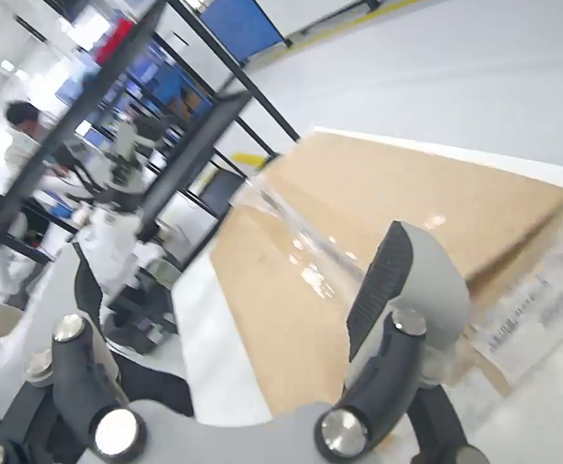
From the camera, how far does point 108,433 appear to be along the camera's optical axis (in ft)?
0.193

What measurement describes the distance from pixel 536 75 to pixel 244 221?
141.0cm

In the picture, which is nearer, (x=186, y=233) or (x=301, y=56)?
(x=186, y=233)

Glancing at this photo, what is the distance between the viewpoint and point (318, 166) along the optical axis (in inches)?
14.10

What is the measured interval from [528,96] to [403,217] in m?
1.319

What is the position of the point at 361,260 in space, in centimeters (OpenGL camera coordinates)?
(5.8, -2.5, -23.6)

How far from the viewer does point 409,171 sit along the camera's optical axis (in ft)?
0.888

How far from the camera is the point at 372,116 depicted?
5.682ft

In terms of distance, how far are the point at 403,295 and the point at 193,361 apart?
22.34 inches

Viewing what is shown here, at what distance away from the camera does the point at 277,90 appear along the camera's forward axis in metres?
3.116

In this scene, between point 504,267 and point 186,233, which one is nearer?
point 504,267

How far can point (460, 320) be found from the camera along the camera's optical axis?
88mm

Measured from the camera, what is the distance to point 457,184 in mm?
232

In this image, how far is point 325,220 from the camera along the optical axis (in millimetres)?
291

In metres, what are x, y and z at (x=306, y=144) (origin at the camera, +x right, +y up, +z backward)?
(0.032, 0.111, -0.407)

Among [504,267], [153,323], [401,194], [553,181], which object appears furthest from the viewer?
[153,323]

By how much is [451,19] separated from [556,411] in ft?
7.048

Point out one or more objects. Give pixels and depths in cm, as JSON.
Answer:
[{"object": "label", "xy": [528, 314], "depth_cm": 21.7}]
